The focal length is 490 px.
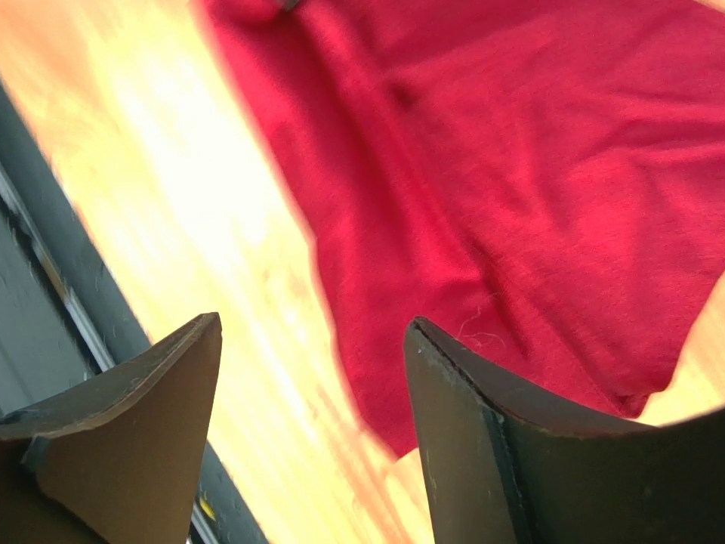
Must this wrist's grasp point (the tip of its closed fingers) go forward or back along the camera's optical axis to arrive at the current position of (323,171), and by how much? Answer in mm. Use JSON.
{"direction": "forward", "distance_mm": 88}

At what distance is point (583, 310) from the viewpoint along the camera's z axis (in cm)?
23.7

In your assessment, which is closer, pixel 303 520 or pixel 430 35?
pixel 430 35

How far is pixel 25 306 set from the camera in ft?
0.816

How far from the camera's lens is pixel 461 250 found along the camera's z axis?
0.777 feet

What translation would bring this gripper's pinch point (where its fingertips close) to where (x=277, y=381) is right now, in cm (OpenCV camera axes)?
(-2.8, 4.0, 9.9)

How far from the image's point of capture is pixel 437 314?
0.241 m

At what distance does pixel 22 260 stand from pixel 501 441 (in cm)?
27.2

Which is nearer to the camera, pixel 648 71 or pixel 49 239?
pixel 648 71

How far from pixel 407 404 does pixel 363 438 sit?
0.094 ft

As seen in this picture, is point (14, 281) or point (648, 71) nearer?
point (648, 71)

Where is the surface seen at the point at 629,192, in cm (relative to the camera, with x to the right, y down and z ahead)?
(11.9, -3.6, 23.2)

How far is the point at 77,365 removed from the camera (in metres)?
0.250

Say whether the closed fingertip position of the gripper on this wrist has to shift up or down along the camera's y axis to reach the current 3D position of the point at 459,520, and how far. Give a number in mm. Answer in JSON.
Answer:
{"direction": "down", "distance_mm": 31}

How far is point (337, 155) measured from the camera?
0.236m

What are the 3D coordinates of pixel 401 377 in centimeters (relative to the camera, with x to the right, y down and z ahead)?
(1.8, 5.2, 24.3)

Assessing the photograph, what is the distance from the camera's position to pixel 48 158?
24.4 centimetres

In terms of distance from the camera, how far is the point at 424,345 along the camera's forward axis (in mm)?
123

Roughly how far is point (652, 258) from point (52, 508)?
0.247 meters

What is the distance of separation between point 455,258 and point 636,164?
89 millimetres

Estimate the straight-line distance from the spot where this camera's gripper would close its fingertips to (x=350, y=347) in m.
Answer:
0.096

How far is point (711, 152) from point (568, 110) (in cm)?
6.3

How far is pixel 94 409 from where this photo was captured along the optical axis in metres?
0.074

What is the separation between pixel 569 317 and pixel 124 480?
0.211m

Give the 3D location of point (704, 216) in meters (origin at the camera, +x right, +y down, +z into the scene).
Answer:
(0.151, -0.025, 0.231)
